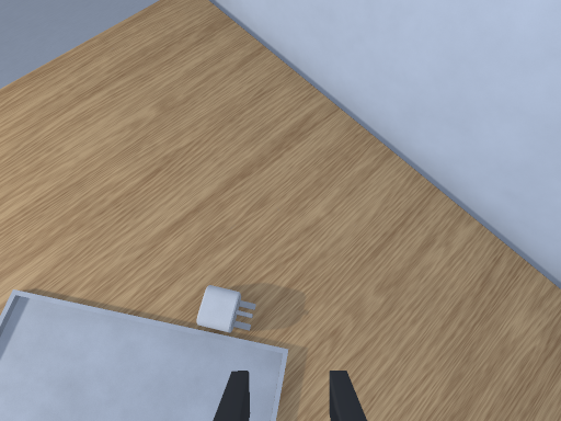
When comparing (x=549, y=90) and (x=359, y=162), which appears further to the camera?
(x=359, y=162)

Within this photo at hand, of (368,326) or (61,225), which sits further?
(61,225)

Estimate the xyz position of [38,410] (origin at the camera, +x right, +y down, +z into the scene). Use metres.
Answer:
(-0.239, 0.198, 0.329)

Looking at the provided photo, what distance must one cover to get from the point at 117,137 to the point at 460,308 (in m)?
0.485

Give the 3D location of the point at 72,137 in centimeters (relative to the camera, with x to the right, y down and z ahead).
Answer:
(-27.9, -9.8, 44.6)

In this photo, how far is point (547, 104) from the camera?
0.954 ft

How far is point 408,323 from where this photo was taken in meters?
0.378

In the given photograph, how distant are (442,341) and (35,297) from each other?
17.75 inches

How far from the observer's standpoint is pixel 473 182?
0.409 metres

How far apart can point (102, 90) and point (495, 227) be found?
0.572m

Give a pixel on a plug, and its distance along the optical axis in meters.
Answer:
[222, 309], 0.340 meters

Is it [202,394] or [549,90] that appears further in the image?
[202,394]

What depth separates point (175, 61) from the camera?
50.2 cm

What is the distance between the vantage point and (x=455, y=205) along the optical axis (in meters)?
0.436

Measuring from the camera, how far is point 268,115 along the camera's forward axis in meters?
0.474

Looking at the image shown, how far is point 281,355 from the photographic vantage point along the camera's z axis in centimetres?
35.7

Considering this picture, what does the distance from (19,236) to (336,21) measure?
1.506 feet

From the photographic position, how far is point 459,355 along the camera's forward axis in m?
0.369
